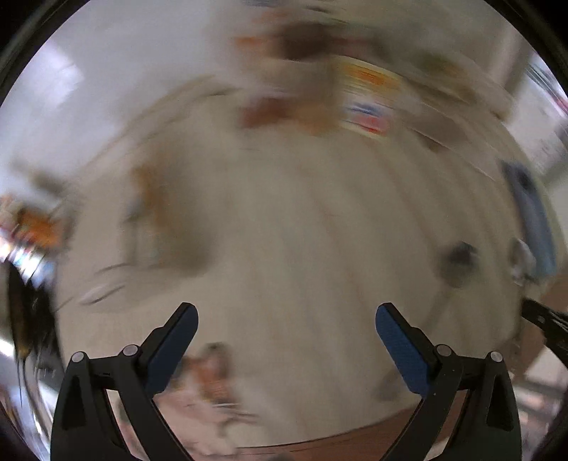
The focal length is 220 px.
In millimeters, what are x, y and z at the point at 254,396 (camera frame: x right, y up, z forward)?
(-29, -144, 161)

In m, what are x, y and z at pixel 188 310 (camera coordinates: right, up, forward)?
(-0.046, -0.033, 0.092)

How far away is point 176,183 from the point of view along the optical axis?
0.245m

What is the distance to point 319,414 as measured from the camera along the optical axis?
146 mm

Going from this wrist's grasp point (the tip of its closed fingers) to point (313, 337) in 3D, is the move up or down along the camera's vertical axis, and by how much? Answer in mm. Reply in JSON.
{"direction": "down", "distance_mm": 46}

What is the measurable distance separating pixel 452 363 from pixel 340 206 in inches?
6.33

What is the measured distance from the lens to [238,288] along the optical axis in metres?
0.193

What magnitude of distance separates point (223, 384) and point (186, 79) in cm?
41.0

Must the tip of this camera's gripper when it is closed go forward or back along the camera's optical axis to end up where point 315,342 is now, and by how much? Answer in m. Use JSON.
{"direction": "forward", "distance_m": 0.036}

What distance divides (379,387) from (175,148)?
1.230 ft

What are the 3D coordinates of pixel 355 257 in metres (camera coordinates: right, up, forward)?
(0.059, -0.014, 0.179)

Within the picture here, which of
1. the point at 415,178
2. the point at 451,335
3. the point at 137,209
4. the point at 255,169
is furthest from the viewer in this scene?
the point at 137,209

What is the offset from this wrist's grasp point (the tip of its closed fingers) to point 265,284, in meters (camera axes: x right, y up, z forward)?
(-0.018, -0.004, 0.058)

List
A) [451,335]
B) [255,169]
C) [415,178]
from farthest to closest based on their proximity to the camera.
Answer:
1. [255,169]
2. [415,178]
3. [451,335]

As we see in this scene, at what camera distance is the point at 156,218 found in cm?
23.8

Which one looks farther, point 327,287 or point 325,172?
point 325,172

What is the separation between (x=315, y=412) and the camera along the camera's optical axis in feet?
0.483

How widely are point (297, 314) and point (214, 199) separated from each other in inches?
5.76

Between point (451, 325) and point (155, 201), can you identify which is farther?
point (155, 201)

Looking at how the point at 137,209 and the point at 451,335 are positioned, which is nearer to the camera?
the point at 451,335

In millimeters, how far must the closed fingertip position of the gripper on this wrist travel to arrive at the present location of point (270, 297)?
58

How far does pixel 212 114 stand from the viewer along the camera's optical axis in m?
0.269

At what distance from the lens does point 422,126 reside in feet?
0.647

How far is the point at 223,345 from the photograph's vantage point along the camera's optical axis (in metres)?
0.180

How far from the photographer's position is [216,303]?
0.193 metres

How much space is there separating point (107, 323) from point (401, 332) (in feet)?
1.139

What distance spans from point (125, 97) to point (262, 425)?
47.2cm
